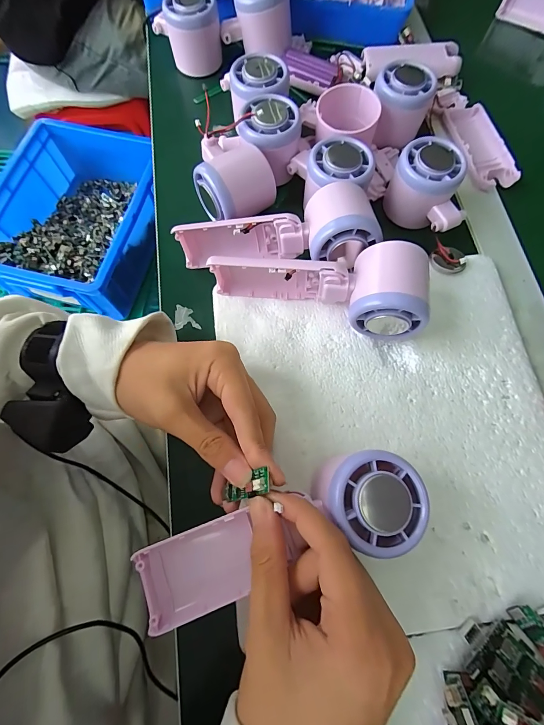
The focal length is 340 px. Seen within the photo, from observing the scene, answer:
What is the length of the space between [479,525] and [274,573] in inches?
6.15

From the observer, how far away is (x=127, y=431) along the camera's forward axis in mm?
406

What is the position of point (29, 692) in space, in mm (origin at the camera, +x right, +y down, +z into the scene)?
(-170, 232, 237)

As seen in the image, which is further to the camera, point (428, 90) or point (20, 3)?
point (20, 3)

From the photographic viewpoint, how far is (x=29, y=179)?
0.65 meters

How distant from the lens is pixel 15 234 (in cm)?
63.3

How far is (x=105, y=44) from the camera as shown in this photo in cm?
64.7

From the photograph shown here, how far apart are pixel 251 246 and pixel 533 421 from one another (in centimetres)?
26.1

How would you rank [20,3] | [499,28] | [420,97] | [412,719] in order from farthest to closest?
[20,3], [499,28], [420,97], [412,719]

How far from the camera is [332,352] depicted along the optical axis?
0.896 ft

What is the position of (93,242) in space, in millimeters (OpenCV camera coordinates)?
(-324, -218, 613)

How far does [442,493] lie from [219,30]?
49.6 centimetres

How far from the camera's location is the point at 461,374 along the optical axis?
10.53 inches

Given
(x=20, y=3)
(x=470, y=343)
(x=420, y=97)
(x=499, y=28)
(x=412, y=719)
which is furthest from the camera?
(x=20, y=3)

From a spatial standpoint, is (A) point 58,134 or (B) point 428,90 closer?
(B) point 428,90

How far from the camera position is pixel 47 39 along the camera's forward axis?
2.266 ft

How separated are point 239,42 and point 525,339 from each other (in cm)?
42.6

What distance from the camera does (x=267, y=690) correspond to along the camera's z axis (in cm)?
15.2

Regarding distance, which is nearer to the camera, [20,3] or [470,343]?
[470,343]

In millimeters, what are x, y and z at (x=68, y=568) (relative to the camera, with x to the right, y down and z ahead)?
(-175, 177, 290)

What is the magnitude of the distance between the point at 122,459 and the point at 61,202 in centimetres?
62.4

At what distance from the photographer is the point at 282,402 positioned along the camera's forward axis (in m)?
0.26

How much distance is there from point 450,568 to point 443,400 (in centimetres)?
11.5
